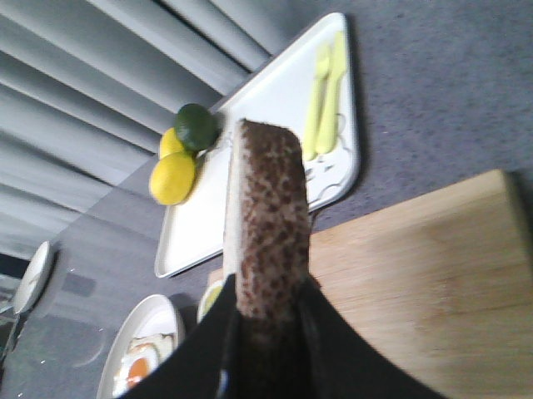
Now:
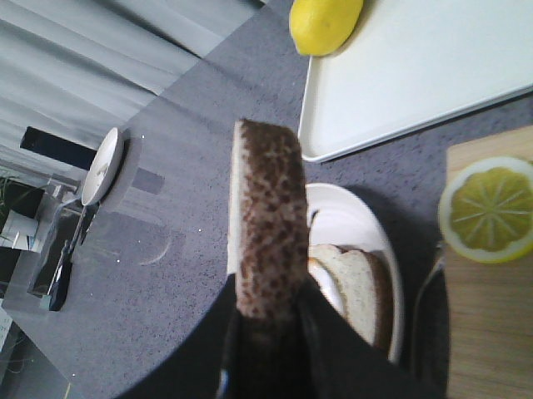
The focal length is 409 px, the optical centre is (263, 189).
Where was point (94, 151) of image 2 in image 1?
[27, 262]
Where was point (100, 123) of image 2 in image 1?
[33, 236]
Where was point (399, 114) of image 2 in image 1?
[202, 248]
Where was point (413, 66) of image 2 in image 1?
[211, 219]
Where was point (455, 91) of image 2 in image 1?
[222, 238]
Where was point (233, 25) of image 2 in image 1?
[134, 165]
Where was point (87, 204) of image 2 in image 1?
[19, 311]
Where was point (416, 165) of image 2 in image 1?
[205, 281]
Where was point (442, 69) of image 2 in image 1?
[220, 223]
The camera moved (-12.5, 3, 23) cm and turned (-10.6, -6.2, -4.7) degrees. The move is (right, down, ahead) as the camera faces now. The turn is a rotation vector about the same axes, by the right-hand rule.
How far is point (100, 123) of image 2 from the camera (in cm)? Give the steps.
Same point in image 1: (33, 236)
Lens distortion: small
With the camera's turn undone = (33, 236) rotated by (10.6, 6.2, 4.7) degrees = (88, 143)
Disparity in y = 143 - 123 = 20 px
Pixels from centre = 143 - 189 = -46 px
Depth = (focal length * move down - pixels from centre * move ahead) / disparity = (409 * 3 - (-46) * 23) / 20 = (1227 - (-1058)) / 20 = 2285 / 20 = 114.2 cm
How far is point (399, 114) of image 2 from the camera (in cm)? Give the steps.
Same point in image 1: (202, 248)
Lens distortion: small
With the camera's turn undone = (202, 248) rotated by (10.6, 6.2, 4.7) degrees = (246, 168)
Disparity in x = 246 - 399 = -153 px
Pixels from centre = 246 - 263 = -17 px
Depth = (focal length * move right - pixels from centre * move ahead) / disparity = (409 * (-12.5) - (-17) * 23) / (-153) = (-5112.5 - (-391)) / (-153) = -4721.5 / (-153) = 30.9 cm
